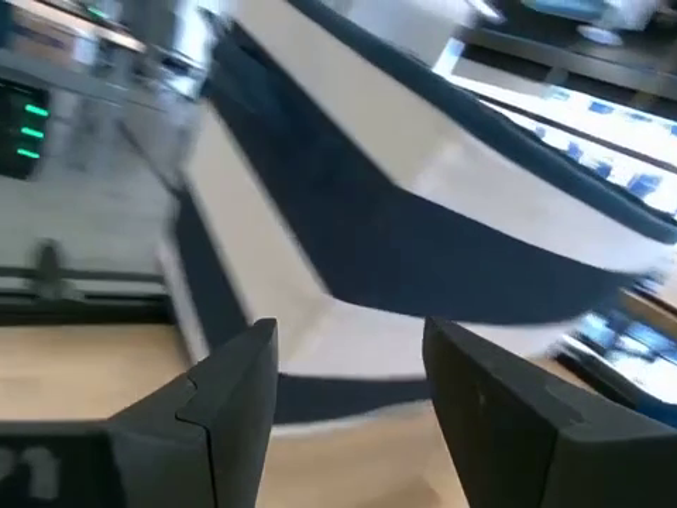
Q1. Does the spot at column 287, row 67 appear closer to the camera than the spot at column 57, row 58 in this picture? Answer yes or no.
A1. yes

Q2. Checking: how far is the spot at column 633, row 151 from my camera right now?
A2. 338.1 centimetres

Q3. Hey, which is nearer the camera, the spot at column 285, row 439 or the spot at column 509, row 58?
A3. the spot at column 285, row 439

Q4. Tell me the distance from the camera to the spot at column 89, row 359.
A4. 31.9 centimetres

Q5. What's the distance from my viewpoint to the spot at column 437, row 483?
A5. 36.7 centimetres

